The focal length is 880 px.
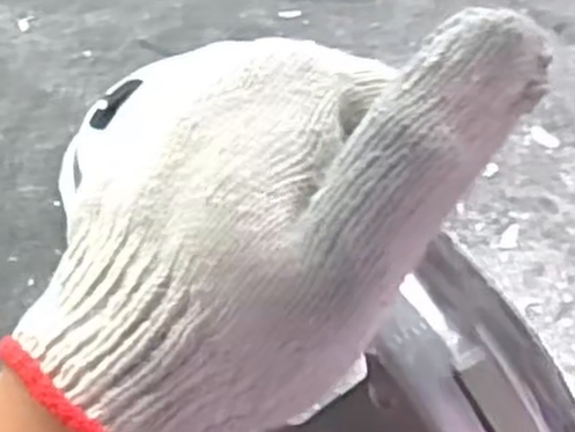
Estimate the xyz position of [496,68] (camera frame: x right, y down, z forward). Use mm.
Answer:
(43, -31, 191)

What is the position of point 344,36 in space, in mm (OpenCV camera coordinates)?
(41, -137, 680)

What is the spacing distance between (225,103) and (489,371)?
9.4 cm

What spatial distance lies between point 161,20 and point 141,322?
522mm

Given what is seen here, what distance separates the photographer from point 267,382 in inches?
8.32

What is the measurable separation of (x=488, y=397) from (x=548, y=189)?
36.0 centimetres

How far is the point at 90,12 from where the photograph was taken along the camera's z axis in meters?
0.704

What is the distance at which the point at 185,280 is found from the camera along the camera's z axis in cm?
20.6

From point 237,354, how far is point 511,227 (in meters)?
0.363

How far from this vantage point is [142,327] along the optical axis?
0.210m

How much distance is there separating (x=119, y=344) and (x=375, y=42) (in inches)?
19.63

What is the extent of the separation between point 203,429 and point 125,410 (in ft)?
0.070

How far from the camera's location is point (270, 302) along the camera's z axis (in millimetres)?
198

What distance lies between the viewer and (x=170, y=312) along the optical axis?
0.683 feet

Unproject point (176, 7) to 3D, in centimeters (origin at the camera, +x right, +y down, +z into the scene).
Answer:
(-9.1, -17.0, 70.7)

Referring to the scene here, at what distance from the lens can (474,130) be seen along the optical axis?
193 mm

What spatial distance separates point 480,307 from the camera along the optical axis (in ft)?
0.760

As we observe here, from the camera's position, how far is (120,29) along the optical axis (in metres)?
0.690
